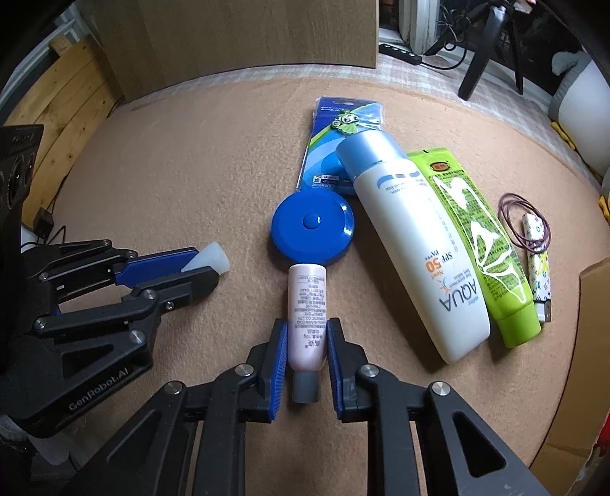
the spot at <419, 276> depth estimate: 10.6 cm.
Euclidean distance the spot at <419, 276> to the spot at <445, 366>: 5.9 cm.
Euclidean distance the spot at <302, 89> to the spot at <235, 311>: 23.1 cm.
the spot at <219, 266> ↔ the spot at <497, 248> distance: 17.7 cm.
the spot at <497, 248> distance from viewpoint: 11.1 cm.
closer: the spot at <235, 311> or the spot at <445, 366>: The spot at <445, 366>.
